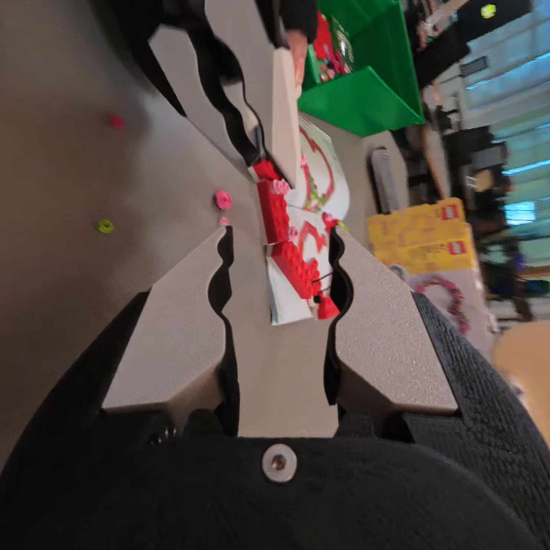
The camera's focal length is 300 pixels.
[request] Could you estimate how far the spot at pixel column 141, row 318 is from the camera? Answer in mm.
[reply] 86 mm.
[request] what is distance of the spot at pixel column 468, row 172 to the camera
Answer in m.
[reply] 4.144 m.
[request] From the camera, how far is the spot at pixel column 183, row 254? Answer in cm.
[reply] 21.3 cm.
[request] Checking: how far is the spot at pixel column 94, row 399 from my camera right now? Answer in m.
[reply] 0.067 m.
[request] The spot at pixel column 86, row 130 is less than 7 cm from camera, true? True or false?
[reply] False.
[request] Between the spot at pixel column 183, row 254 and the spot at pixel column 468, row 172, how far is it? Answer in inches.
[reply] 200.2 in.
